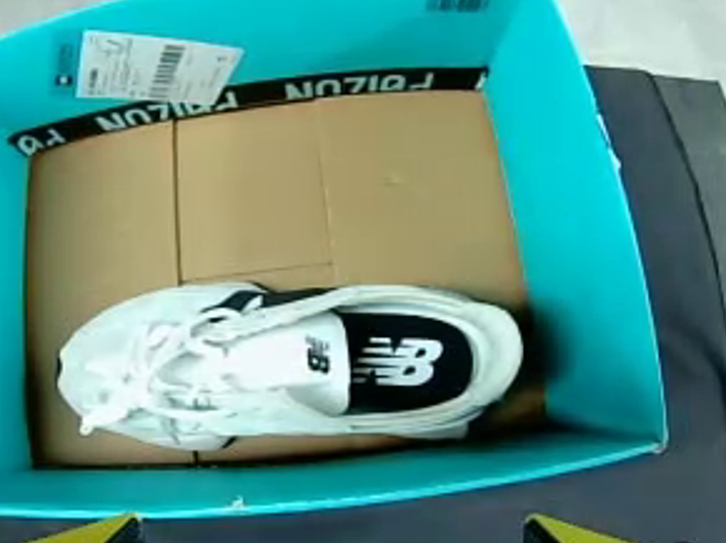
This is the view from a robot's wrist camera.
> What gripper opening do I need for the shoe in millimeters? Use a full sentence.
Measured across, the shoe comes to 77 mm.
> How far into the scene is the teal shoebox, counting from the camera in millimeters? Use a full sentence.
The teal shoebox lies at roughly 305 mm from the camera.
